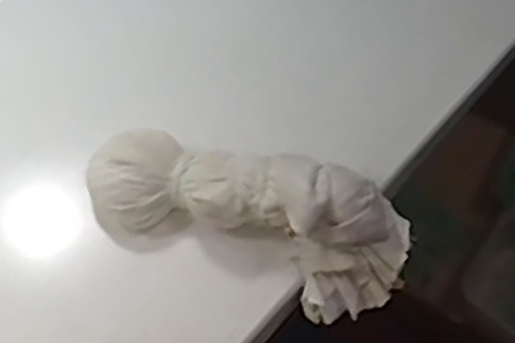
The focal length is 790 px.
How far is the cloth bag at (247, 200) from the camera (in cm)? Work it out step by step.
Edges: (94, 152), (400, 283)
Real size ≈ 16.3 cm
Size in pixels = √((400 − 94)² + (283 − 152)²) = 333 px
Distance from the camera = focal length × real size ÷ size in pixels = 790 × 16.3 ÷ 333 = 38.7 cm
